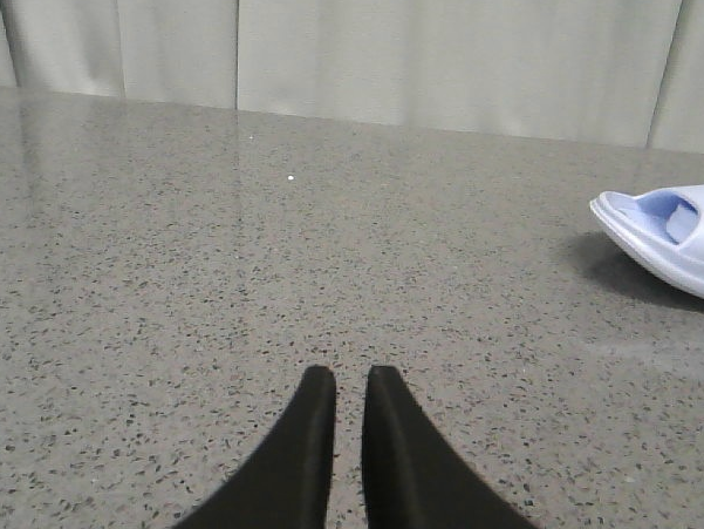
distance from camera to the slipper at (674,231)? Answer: From the lens, the slipper at (674,231) is about 327 millimeters away.
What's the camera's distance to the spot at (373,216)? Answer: From where the picture was taken, the spot at (373,216) is about 395 millimeters away.
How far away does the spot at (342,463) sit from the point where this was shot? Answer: Along the camera's viewing axis, the spot at (342,463) is 204 millimeters out.
